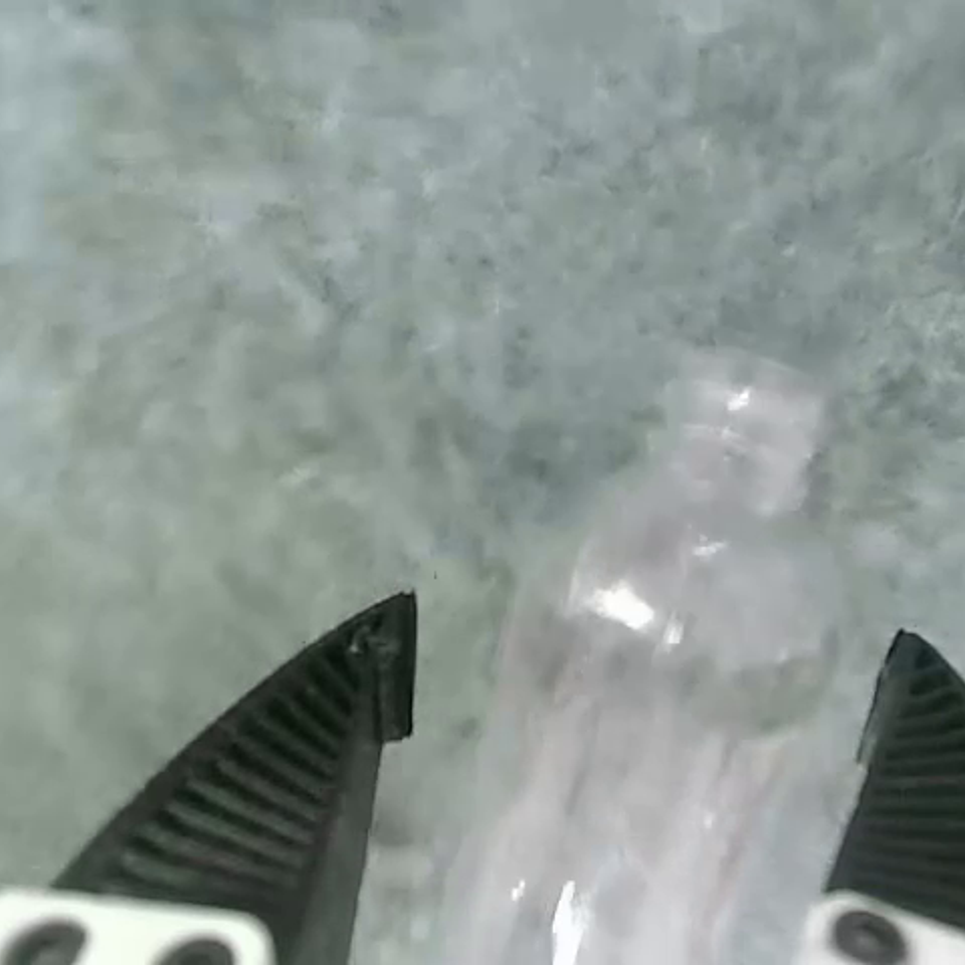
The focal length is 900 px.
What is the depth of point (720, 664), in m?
0.147
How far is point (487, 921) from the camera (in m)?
0.160
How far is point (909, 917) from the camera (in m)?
0.074
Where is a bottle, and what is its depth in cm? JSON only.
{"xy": [666, 664], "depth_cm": 14.2}
